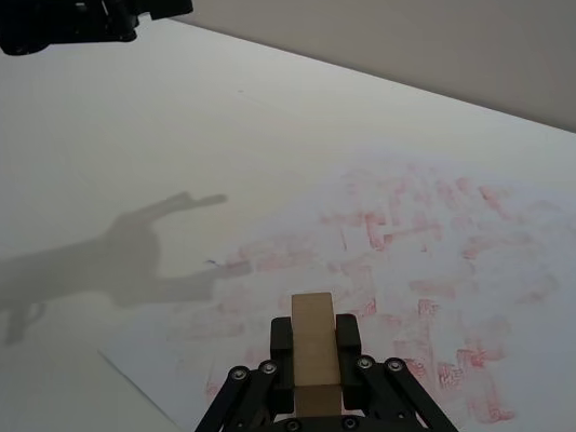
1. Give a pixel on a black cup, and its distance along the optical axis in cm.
No black cup in view, so I can't say.
2. Find the distance between the paper at <445, 231> and the camera. Give it in cm.
About 29.6 cm.
3. Point <530, 414> nearer to the lens than the stamp? (Y/N)
N.
